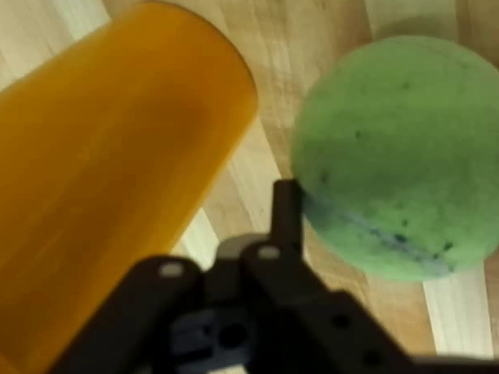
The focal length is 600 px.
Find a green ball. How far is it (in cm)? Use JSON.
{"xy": [412, 149], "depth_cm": 13.1}
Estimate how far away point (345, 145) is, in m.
0.14
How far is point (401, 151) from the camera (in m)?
0.13
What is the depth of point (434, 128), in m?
0.13
